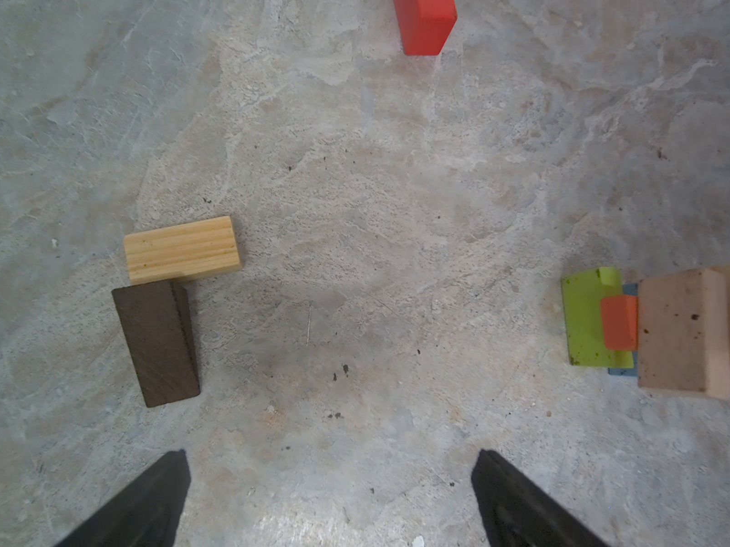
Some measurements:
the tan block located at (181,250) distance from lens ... 16.7 cm
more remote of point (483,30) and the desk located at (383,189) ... Point (483,30)
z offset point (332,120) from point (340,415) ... 4.4 cm
